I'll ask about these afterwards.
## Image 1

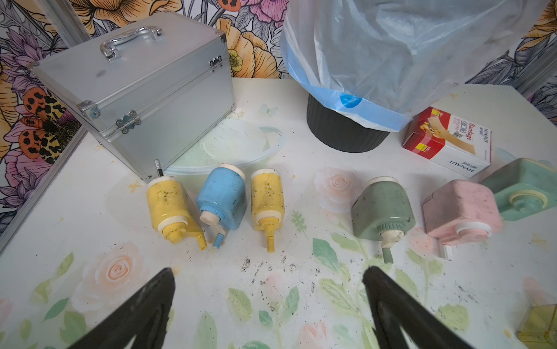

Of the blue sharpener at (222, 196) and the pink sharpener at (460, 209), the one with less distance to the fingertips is the blue sharpener.
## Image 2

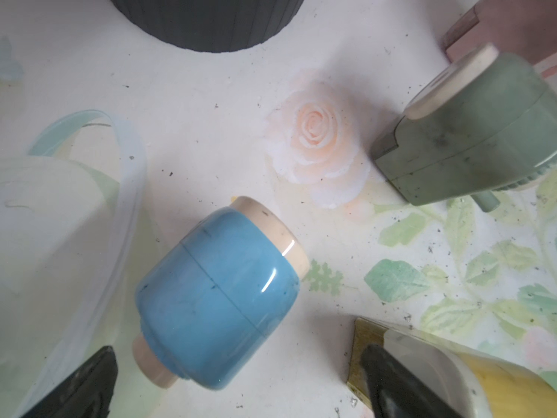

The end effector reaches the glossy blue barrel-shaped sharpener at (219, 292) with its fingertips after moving 0.4 inches to the left, 0.8 inches up and 0.5 inches forward.
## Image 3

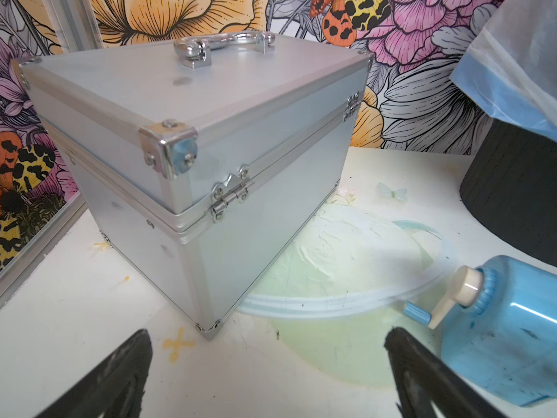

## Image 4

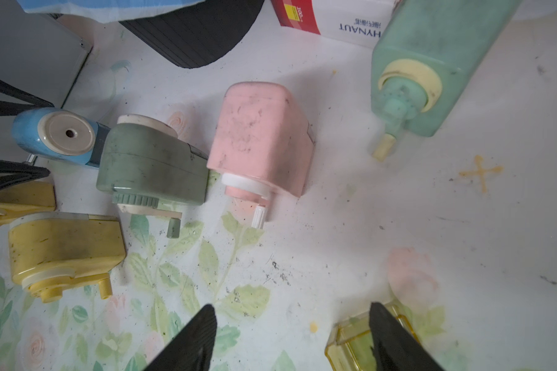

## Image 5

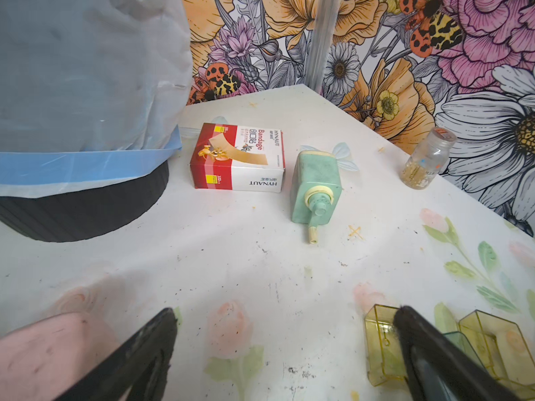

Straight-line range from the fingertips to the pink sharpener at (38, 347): 6.2 inches.
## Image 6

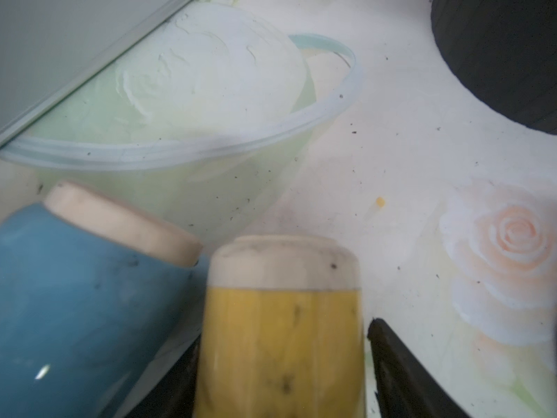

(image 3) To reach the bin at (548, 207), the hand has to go right.
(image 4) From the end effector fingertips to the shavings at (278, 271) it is 4.1 inches.
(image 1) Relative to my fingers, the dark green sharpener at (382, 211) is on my right.
